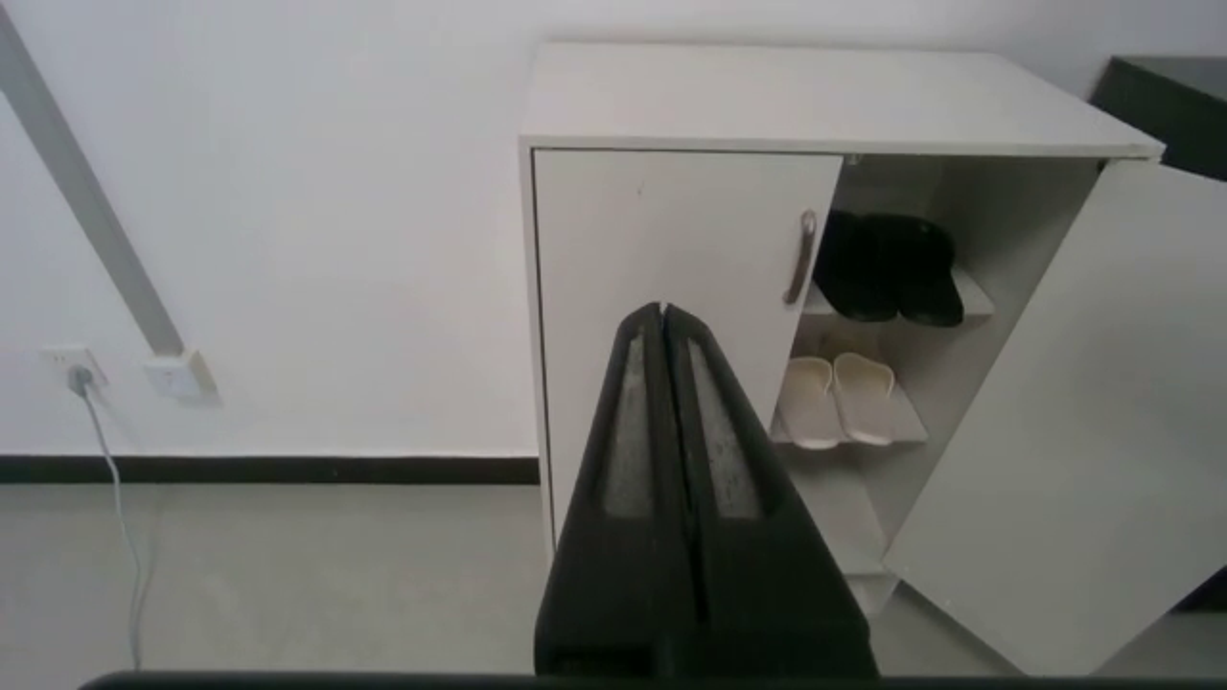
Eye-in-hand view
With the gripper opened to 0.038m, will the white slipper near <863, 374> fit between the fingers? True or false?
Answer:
false
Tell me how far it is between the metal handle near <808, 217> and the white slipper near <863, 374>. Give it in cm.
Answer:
It comes to 44.7cm.
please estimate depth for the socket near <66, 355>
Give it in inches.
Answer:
Its depth is about 39.2in.
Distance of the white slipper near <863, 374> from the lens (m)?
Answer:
It's roughly 0.920m from the lens.
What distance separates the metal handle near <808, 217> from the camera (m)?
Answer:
Roughly 0.548m from the viewpoint.
